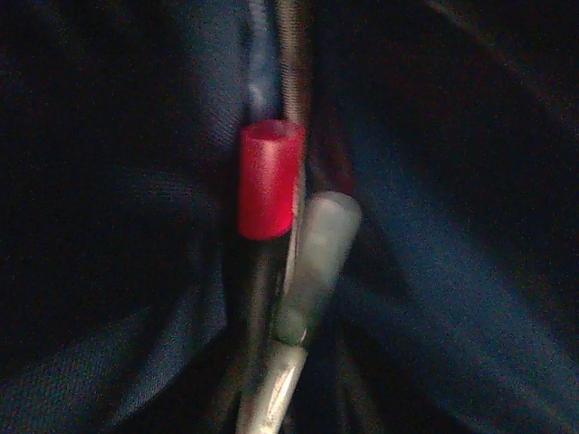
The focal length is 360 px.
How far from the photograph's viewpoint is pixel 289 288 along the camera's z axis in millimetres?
101

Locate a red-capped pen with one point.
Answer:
[269, 179]

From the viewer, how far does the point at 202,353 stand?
0.072 metres

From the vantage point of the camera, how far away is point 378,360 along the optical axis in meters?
0.070

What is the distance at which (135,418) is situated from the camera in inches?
2.03

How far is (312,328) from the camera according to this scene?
101 mm

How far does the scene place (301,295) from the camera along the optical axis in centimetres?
10.0

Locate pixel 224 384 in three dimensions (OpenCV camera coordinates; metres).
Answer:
(-0.014, 0.035, 0.075)

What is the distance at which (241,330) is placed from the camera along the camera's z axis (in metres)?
0.089

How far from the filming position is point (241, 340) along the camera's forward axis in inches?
3.43

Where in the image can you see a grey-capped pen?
[316, 258]
